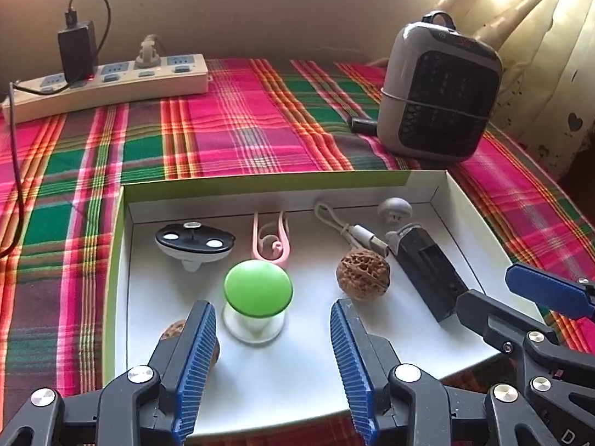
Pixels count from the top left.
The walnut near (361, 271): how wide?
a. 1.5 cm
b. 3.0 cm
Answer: b.
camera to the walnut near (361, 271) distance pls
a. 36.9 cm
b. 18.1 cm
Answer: b.
